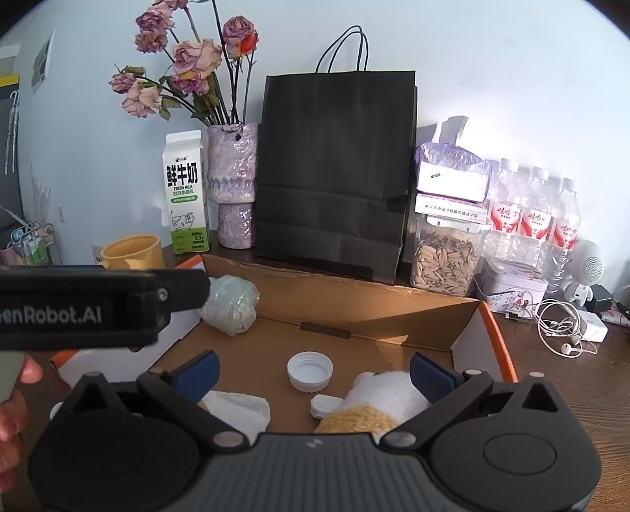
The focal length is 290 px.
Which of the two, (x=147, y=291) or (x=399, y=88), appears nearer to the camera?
(x=147, y=291)

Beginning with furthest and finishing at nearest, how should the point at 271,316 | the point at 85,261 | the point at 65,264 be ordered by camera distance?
1. the point at 65,264
2. the point at 85,261
3. the point at 271,316

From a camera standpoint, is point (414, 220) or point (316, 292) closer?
point (316, 292)

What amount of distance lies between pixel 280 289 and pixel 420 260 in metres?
0.22

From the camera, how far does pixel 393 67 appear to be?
0.40 m

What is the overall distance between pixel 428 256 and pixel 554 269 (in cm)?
26.2

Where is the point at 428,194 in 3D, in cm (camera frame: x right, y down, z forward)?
(15.1, -12.0, 36.1)

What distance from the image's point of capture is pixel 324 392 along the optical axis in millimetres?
249

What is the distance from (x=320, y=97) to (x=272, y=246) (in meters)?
0.27

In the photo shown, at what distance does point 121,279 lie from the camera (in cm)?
7.7

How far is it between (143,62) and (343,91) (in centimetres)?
68.5

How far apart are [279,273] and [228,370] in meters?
0.12

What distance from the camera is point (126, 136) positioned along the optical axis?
696mm

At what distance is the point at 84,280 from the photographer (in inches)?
2.62

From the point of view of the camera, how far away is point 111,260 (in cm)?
31.8

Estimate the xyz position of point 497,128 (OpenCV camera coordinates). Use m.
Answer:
(0.310, -0.266, 0.378)

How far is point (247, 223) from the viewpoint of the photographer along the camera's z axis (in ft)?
1.77

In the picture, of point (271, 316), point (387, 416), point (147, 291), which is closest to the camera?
point (147, 291)

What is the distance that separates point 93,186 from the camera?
85.9cm

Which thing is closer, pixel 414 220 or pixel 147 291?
pixel 147 291

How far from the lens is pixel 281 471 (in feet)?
0.15

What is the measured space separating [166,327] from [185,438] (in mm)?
260

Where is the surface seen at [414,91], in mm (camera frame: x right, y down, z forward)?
(133, -260, 318)
